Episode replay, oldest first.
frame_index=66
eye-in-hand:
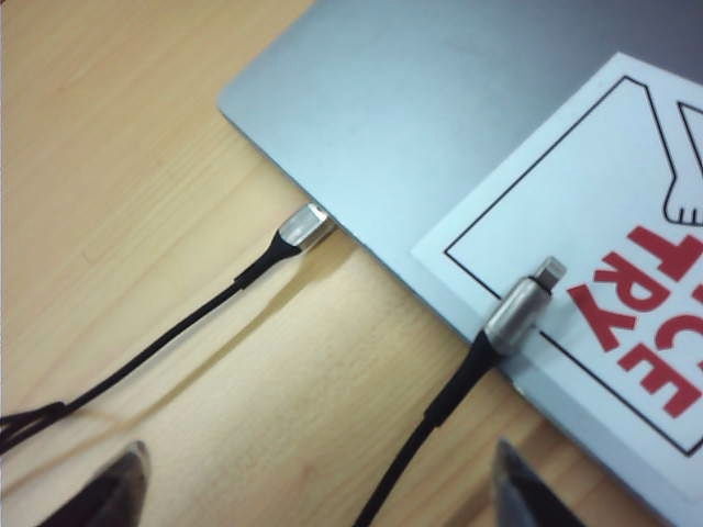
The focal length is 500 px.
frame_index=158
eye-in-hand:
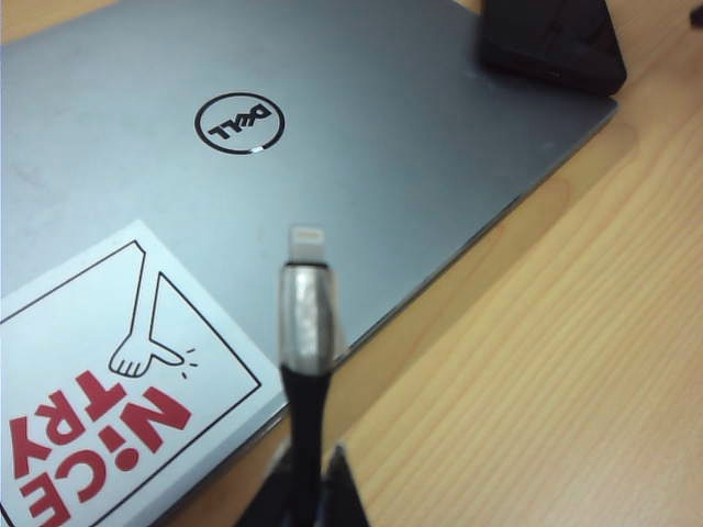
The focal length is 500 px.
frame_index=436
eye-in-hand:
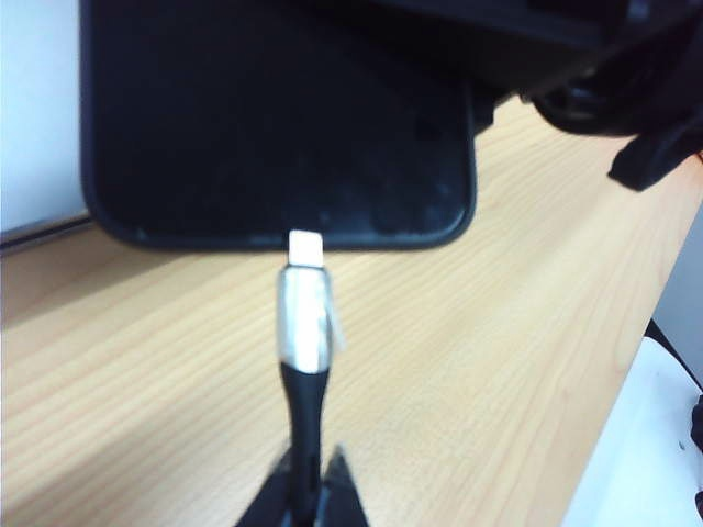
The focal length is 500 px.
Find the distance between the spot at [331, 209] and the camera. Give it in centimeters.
9.8 cm
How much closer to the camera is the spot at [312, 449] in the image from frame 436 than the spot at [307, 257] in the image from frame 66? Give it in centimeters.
11.2 cm
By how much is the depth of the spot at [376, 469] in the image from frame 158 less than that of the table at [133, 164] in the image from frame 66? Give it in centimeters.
9.2 cm
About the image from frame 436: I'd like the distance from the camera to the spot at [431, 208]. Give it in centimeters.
10.5 cm
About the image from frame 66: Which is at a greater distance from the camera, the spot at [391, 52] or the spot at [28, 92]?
The spot at [28, 92]
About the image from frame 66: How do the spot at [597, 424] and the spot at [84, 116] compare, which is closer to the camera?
The spot at [597, 424]
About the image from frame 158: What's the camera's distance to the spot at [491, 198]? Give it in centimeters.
22.2 cm
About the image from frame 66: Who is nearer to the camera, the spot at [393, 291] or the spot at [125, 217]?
The spot at [393, 291]
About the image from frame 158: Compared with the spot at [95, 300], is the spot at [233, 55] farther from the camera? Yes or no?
Yes
